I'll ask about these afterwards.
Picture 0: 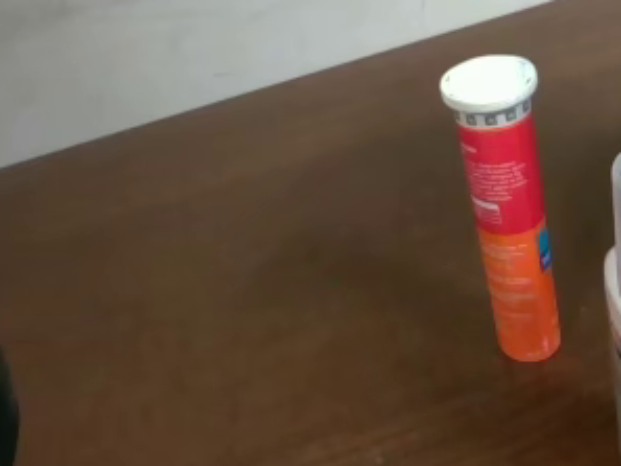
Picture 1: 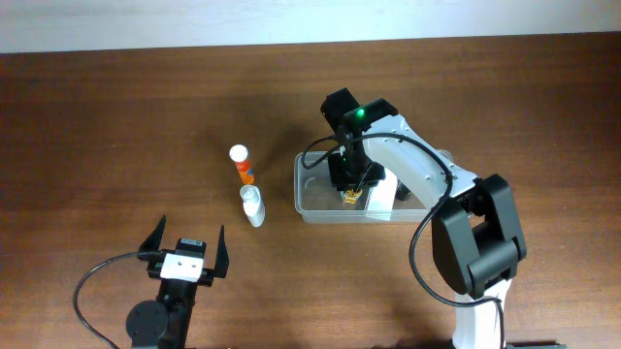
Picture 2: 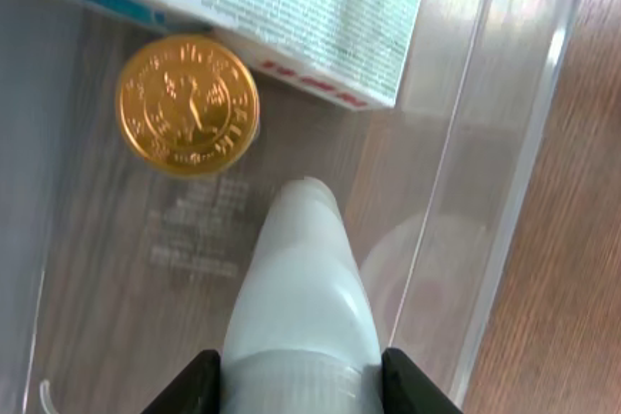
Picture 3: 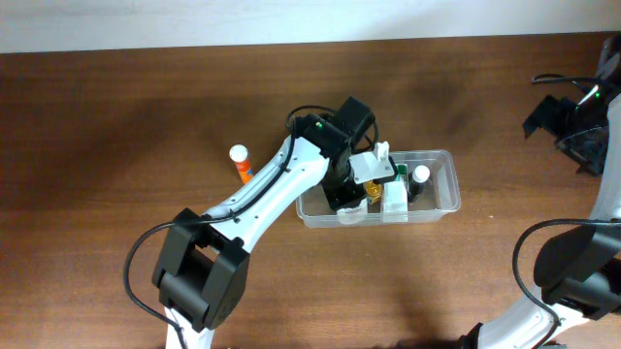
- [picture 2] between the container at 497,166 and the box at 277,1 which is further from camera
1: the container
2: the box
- 1
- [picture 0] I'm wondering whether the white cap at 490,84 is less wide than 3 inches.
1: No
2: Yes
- 2
